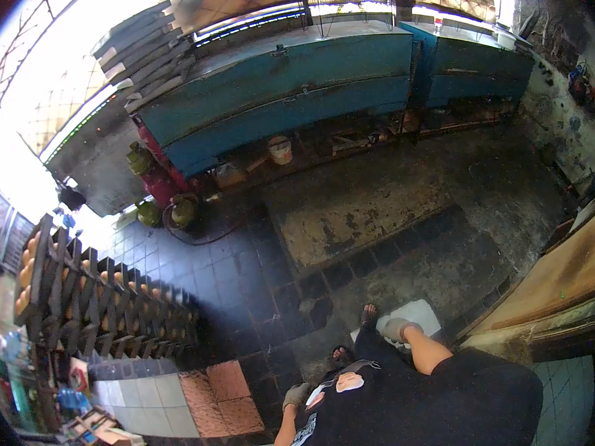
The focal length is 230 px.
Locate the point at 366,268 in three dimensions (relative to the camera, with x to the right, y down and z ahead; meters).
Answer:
(0.489, 0.323, 1.573)

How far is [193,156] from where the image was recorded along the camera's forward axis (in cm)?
172.5

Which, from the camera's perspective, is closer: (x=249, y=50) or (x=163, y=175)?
(x=249, y=50)

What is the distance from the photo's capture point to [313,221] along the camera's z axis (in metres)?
1.846

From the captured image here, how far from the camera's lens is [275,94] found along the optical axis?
143.0 cm

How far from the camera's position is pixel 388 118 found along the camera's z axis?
1.910 m

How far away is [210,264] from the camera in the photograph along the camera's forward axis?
1.860 meters

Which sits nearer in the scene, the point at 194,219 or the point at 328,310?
the point at 328,310

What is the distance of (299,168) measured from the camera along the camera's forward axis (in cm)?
212.9

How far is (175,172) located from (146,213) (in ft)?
2.081

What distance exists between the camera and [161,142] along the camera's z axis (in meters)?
1.455

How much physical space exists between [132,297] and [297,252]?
1.200 m

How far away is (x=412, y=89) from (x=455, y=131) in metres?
0.764

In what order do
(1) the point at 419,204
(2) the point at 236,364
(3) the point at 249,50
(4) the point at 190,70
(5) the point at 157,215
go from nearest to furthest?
(4) the point at 190,70 → (3) the point at 249,50 → (2) the point at 236,364 → (1) the point at 419,204 → (5) the point at 157,215

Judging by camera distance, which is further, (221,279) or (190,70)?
(221,279)

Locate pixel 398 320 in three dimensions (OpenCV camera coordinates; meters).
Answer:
(0.333, 0.325, 0.669)

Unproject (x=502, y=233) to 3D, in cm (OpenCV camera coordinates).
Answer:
(177.2, 8.7, 142.2)

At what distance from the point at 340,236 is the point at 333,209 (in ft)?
0.871

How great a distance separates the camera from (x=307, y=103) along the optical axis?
162.6 centimetres

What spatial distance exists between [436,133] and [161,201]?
293.9 centimetres

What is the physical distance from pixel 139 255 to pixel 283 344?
1739mm

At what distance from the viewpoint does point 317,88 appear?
58.55 inches

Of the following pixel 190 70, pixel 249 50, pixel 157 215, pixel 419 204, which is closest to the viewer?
pixel 190 70
